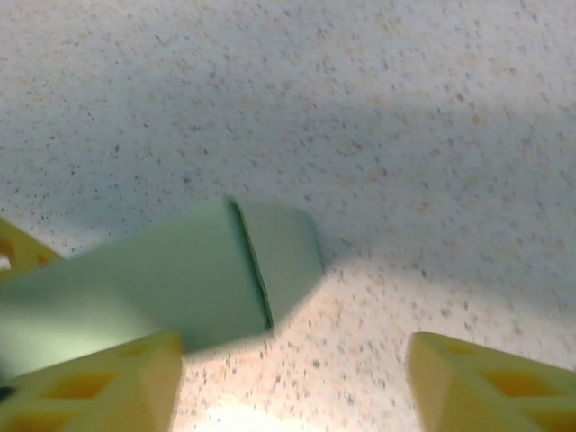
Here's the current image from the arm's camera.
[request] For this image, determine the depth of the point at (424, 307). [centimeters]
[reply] 18 centimetres
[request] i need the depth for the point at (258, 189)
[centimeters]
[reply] 21 centimetres
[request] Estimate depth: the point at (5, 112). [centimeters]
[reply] 29 centimetres
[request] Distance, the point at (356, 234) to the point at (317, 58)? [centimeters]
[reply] 11 centimetres
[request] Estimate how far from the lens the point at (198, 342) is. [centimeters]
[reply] 9 centimetres
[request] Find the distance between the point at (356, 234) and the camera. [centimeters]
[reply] 19 centimetres
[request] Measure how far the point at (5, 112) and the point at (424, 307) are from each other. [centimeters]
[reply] 35 centimetres
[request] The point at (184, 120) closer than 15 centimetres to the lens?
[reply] no
